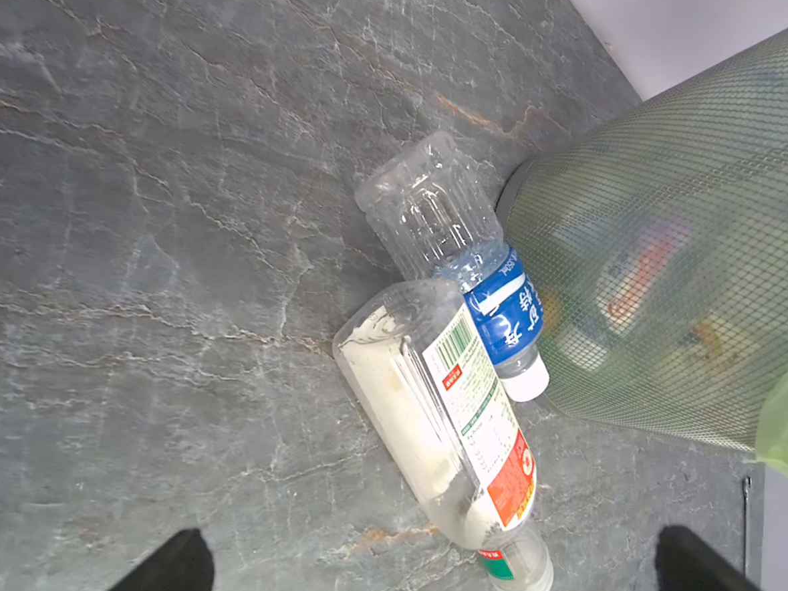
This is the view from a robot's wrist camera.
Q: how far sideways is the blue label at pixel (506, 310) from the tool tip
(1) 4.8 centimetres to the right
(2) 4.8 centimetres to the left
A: 1
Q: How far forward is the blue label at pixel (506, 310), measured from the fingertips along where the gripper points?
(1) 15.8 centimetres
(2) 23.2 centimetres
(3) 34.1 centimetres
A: 1
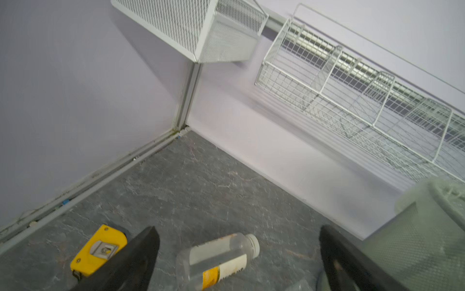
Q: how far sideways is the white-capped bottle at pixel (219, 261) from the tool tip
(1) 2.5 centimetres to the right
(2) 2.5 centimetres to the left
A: 2
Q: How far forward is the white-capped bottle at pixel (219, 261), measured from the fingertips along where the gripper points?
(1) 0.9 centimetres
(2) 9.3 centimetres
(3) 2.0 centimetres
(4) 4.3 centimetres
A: 2
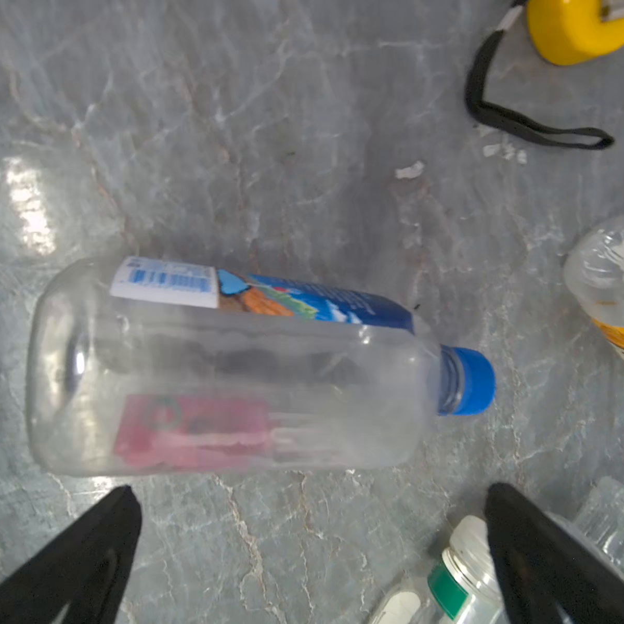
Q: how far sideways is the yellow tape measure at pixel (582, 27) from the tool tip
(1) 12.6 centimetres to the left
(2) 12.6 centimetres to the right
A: 2
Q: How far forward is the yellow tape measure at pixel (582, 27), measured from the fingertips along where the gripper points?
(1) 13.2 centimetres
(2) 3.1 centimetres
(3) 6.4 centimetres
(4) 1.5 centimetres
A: 1
